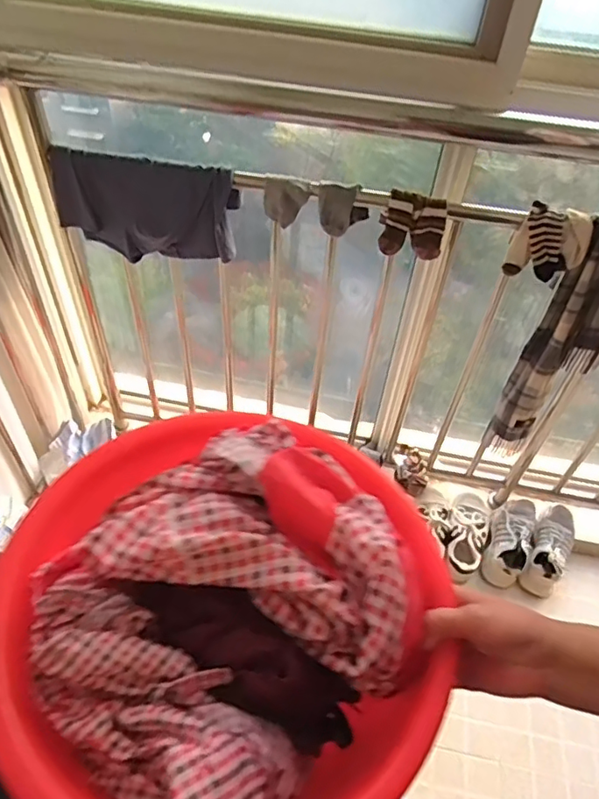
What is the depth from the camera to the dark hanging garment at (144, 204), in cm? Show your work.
Edges: (51, 178), (240, 204)
Actual span across the line of sight ≈ 38.3 cm
Span in the image = √((240 - 51)² + (204 - 178)²) = 191 px
Focal length ≈ 550 px
Distance from the camera = focal length × actual span / span in the image = 550 × 38.3 / 191 = 110.3 cm
